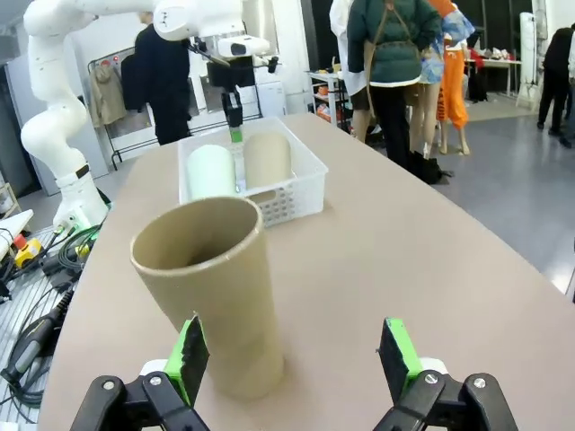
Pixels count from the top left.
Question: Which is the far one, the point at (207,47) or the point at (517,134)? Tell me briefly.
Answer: Looks like the point at (517,134).

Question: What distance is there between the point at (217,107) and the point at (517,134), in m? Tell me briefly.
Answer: approx 3.53 m

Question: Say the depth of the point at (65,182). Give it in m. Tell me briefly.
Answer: I'd say 0.76 m.

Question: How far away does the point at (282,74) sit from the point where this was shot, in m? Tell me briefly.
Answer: Maybe 3.78 m.

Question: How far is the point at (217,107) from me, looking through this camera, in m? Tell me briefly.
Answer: Roughly 3.64 m from the viewpoint.

